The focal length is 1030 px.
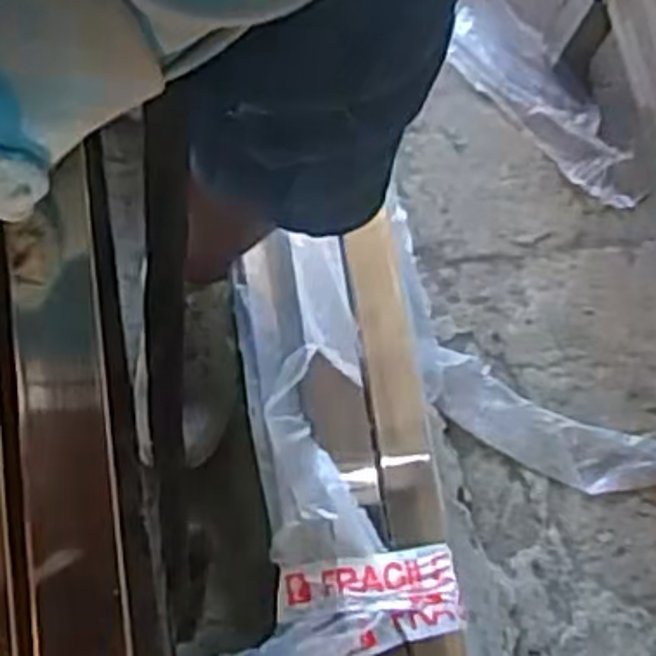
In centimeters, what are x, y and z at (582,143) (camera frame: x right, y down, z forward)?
(29.7, -21.3, 128.1)

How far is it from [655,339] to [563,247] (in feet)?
0.494

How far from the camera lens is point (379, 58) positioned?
1.886 ft

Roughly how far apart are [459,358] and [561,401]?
122mm

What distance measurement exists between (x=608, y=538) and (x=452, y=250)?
36.6 centimetres

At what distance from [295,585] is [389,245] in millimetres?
329

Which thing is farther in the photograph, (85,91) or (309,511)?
(309,511)

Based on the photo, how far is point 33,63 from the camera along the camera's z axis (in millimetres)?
252

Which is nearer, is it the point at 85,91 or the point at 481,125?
the point at 85,91

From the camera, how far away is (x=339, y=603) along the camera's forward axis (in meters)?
0.860

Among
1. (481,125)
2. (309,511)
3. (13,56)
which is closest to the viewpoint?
(13,56)

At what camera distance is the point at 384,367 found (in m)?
0.953

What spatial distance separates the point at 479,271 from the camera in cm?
121.3

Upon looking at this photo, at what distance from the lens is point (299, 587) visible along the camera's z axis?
34.80 inches

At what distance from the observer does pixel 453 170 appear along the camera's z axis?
4.073 feet

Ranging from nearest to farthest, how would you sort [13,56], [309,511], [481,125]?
[13,56]
[309,511]
[481,125]

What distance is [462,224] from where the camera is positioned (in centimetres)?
122.7

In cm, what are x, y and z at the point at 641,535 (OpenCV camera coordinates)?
(33.7, 22.7, 112.7)

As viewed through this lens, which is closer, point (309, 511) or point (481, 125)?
point (309, 511)

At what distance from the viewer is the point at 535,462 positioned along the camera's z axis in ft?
3.758

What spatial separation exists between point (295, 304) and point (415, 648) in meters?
0.327

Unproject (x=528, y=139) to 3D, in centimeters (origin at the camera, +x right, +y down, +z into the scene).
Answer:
(23.2, -21.6, 127.2)

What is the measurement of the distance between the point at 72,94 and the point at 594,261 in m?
1.032
